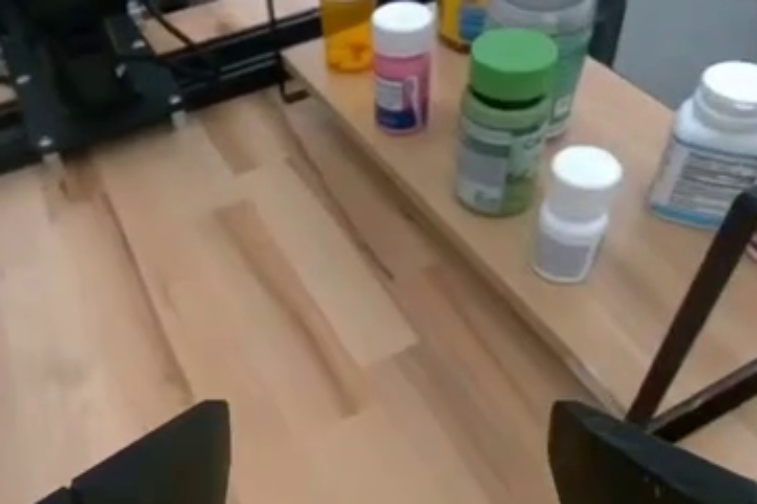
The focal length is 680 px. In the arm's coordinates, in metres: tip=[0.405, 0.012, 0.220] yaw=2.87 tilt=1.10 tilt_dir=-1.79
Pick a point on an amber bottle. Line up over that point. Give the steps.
Amber bottle: pixel (348, 17)
Where the gripper would land: below the image
Gap right in the image ~ -0.015 m
Gap up in the image ~ 0.429 m
Image right, in the arm's axes = (cos(yaw), sin(yaw)) = (cos(2.87), sin(2.87)) = (-0.963, 0.268)
Image up, in the arm's axes = (-sin(yaw), cos(yaw)) = (-0.268, -0.963)
Move = gap right * image right + gap up * image up = -0.015 * (-0.963, 0.268) + 0.429 * (-0.268, -0.963) = (-0.101, -0.417) m
Goal = tip + move = (0.405, 0.012) + (-0.101, -0.417) = (0.304, -0.405) m
Distance to move = sqrt((-0.101)**2 + (-0.417)**2) = 0.429 m
Lined up already (within 0.02 m)? 0.429 >= 0.02, so no
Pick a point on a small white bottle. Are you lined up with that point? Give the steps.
Small white bottle: pixel (576, 212)
Where the gripper would land: below the image
Gap right in the image ~ 0.097 m
Gap up in the image ~ 0.203 m
Image right, in the arm's axes = (cos(yaw), sin(yaw)) = (cos(2.87), sin(2.87)) = (-0.963, 0.268)
Image up, in the arm's axes = (-sin(yaw), cos(yaw)) = (-0.268, -0.963)
Move = gap right * image right + gap up * image up = 0.097 * (-0.963, 0.268) + 0.203 * (-0.268, -0.963) = (-0.148, -0.169) m
Goal = tip + move = (0.405, 0.012) + (-0.148, -0.169) = (0.257, -0.157) m
Distance to move = sqrt((-0.148)**2 + (-0.169)**2) = 0.225 m
Lined up (within 0.02 m)? 0.225 >= 0.02, so no
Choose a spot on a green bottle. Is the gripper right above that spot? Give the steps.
Green bottle: pixel (509, 122)
Where the gripper would land: below the image
Gap right in the image ~ 0.071 m
Gap up in the image ~ 0.256 m
Image right, in the arm's axes = (cos(yaw), sin(yaw)) = (cos(2.87), sin(2.87)) = (-0.963, 0.268)
Image up, in the arm's axes = (-sin(yaw), cos(yaw)) = (-0.268, -0.963)
Move = gap right * image right + gap up * image up = 0.071 * (-0.963, 0.268) + 0.256 * (-0.268, -0.963) = (-0.137, -0.228) m
Goal = tip + move = (0.405, 0.012) + (-0.137, -0.228) = (0.268, -0.216) m
Distance to move = sqrt((-0.137)**2 + (-0.228)**2) = 0.266 m
Lined up (within 0.02 m)? 0.266 >= 0.02, so no
